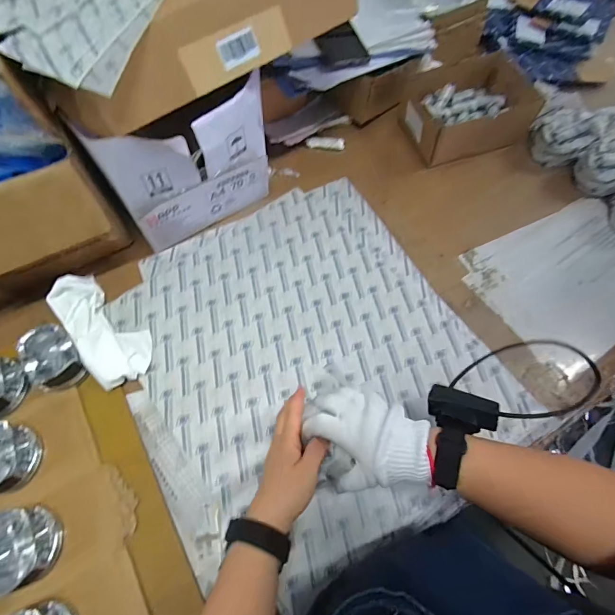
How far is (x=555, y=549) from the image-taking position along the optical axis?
0.317 m

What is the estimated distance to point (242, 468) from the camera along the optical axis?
0.466 metres

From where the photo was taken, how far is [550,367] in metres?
0.533

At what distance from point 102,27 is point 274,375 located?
1.487 ft

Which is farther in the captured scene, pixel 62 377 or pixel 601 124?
pixel 601 124

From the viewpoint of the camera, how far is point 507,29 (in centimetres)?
82.4

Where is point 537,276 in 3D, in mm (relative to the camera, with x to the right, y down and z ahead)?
(371, -49, 597)

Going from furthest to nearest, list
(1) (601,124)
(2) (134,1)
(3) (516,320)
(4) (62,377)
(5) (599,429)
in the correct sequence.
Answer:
(5) (599,429) > (1) (601,124) > (3) (516,320) > (4) (62,377) > (2) (134,1)

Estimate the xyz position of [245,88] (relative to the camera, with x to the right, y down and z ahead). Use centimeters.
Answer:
(-8.4, -29.6, 49.9)

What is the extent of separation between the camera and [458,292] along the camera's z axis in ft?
1.950

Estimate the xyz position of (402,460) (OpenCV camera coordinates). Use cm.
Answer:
(9.3, 15.0, 36.1)

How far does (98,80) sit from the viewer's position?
1.276 ft

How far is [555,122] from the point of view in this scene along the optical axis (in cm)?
66.1

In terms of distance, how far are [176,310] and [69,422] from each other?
0.206 m

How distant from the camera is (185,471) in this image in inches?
18.67

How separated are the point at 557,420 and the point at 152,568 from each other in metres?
0.537

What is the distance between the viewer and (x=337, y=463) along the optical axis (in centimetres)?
40.0

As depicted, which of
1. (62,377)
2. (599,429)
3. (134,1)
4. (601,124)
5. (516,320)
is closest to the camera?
(134,1)

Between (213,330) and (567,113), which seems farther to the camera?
(567,113)

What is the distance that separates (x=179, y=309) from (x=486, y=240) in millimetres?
512

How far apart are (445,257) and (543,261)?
6.20 inches

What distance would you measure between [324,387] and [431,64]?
0.690 m

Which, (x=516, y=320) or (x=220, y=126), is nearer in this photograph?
(x=220, y=126)
